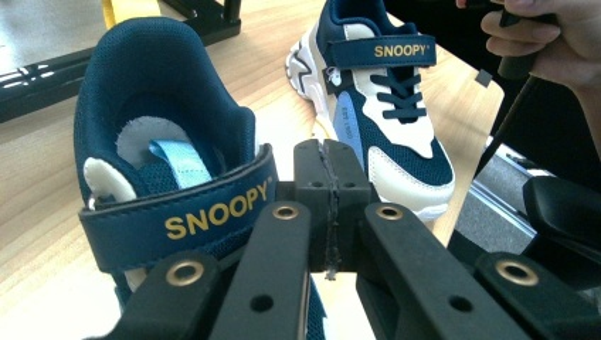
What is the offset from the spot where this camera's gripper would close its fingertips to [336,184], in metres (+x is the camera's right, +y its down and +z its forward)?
(0.000, 0.002, -0.024)

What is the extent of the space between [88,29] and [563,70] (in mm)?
406

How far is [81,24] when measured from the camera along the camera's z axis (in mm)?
268

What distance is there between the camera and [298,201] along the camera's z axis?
0.279 ft

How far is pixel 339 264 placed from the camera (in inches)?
3.38

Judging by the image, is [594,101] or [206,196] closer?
[206,196]

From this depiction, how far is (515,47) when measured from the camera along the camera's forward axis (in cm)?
25.2

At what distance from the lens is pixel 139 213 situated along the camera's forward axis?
0.091 metres

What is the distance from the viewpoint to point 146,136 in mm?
149

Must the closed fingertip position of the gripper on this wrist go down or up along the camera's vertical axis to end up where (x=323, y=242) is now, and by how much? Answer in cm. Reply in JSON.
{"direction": "down", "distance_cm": 1.8}

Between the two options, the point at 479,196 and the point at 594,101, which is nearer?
the point at 594,101

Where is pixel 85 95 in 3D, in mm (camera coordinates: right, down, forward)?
(-88, -31, 126)

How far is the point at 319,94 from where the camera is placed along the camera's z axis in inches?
10.66

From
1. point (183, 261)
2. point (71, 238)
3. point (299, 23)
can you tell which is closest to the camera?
point (183, 261)

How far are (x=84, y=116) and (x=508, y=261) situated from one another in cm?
15.0

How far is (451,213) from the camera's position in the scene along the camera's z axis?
269 millimetres

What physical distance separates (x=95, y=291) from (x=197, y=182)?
0.265ft

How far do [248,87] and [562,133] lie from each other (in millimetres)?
1652

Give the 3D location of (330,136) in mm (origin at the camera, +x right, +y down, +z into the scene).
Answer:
(25, -27, 246)

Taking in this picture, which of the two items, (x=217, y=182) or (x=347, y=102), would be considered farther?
(x=347, y=102)

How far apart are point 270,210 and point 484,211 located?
1.579 m

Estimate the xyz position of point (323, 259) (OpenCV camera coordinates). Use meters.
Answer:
(0.007, 0.025, 0.085)

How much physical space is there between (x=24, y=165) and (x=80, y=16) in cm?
16.6

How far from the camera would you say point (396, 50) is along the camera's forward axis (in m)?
0.216

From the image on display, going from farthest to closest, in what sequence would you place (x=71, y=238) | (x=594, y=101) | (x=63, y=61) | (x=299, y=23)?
(x=299, y=23) → (x=594, y=101) → (x=63, y=61) → (x=71, y=238)

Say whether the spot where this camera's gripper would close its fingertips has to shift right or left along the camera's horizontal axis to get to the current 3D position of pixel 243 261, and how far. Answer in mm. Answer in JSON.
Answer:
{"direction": "left", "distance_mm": 21}

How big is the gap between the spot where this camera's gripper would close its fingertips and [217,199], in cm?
3.9
